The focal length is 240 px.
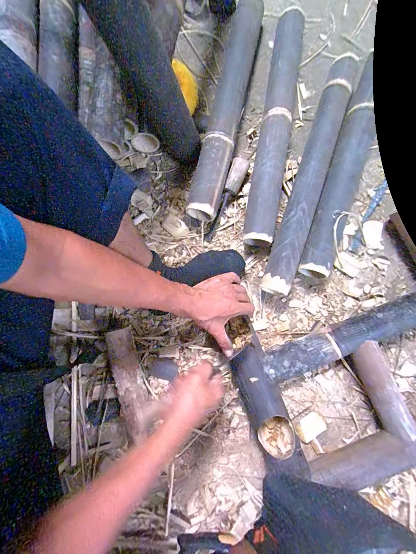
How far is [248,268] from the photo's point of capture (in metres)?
0.56

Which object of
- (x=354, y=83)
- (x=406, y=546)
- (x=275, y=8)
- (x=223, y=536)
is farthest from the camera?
(x=275, y=8)

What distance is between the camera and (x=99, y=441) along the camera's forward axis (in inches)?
20.47

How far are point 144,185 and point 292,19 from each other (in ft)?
1.80

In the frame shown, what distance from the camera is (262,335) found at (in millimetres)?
545

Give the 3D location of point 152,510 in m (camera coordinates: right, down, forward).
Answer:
(-0.117, 0.491, 0.500)

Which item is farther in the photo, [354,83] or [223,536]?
[354,83]

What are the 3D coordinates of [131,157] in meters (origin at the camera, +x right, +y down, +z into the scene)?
(-0.194, -0.302, 0.603)

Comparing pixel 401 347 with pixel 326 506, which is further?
pixel 401 347

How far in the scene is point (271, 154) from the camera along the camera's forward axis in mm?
522

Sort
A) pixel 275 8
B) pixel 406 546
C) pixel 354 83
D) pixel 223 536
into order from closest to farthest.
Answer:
1. pixel 406 546
2. pixel 223 536
3. pixel 354 83
4. pixel 275 8

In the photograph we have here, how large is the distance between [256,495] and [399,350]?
439mm

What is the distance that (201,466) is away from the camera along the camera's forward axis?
0.52 m

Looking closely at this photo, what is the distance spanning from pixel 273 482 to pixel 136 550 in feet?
1.06

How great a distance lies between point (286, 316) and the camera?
550mm

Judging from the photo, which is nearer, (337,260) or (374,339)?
(374,339)

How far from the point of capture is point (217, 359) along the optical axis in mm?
538

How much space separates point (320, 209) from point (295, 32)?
0.47 m

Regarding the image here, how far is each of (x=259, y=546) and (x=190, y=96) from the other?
921 millimetres

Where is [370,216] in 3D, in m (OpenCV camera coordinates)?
(0.387, -0.144, 0.568)

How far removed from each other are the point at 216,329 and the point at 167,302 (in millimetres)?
117

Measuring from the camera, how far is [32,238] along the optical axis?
25.8 cm

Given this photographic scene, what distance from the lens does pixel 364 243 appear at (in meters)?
0.56
